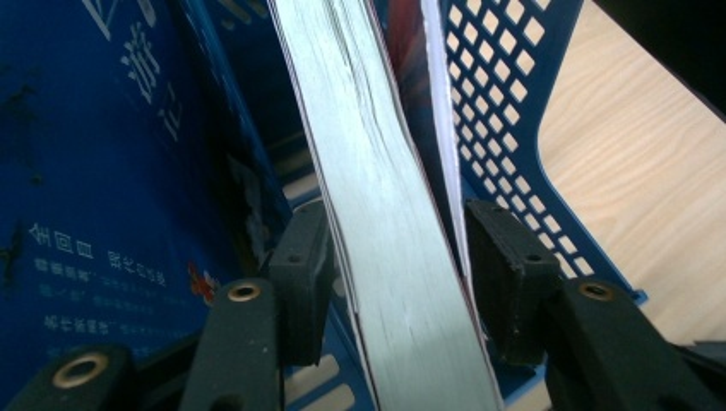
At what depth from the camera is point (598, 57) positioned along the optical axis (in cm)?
41.9

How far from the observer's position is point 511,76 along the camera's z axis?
0.238m

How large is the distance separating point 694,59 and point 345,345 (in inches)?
22.00

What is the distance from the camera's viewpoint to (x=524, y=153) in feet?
0.846

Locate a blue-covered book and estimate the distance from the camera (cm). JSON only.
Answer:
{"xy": [105, 172], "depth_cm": 11.4}

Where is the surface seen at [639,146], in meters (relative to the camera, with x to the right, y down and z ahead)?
(0.283, -0.061, 0.378)

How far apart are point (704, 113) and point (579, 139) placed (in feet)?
0.514

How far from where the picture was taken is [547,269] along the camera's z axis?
2.71 inches

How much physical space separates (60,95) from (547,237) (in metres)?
0.293

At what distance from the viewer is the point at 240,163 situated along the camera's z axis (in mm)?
304

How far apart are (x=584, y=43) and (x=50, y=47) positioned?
0.493 metres

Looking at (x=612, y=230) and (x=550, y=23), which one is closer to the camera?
(x=550, y=23)

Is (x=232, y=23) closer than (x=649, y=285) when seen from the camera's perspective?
Yes

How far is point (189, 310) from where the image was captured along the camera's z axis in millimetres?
137

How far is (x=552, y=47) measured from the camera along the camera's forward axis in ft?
0.663

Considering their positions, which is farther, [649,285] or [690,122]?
[690,122]

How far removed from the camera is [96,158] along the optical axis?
4.39 inches

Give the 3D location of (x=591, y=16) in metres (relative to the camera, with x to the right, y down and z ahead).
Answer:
(0.274, -0.228, 0.443)
